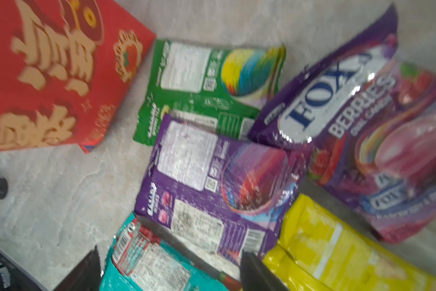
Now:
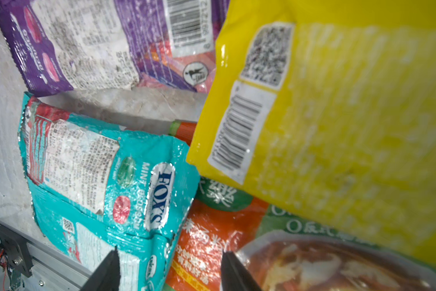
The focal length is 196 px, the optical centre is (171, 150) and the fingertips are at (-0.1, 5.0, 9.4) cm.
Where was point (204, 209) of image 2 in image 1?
out of view
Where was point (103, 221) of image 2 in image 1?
out of view
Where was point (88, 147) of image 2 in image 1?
[172, 269]
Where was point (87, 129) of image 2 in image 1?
[173, 257]
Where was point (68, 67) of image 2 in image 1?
[177, 226]
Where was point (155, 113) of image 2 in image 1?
[211, 262]
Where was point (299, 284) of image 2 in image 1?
out of view
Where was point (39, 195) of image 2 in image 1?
[118, 281]
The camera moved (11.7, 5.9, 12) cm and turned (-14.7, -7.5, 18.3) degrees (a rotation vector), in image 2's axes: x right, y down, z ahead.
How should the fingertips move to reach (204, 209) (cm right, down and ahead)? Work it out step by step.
Same point in image 1: out of view, so can't triangulate
Estimated depth ~ 10.9 cm
Right of the camera ~ 1.9 cm
Down from the camera ~ 3.1 cm
From the fingertips = (right, down, depth) - fingertips = (1.9, 3.1, 10.9) - (-0.1, 5.0, 9.4) = (2.0, -1.9, 1.5) cm
Between the fingers? no
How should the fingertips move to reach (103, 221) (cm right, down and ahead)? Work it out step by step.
Same point in image 1: out of view, so can't triangulate
Estimated depth ~ 12.7 cm
Right of the camera ~ -4.3 cm
Down from the camera ~ 4.3 cm
From the fingertips = (right, down, depth) - fingertips = (-4.3, 4.3, 12.7) - (-0.1, 5.0, 9.4) = (-4.2, -0.7, 3.3) cm
Between the fingers? no
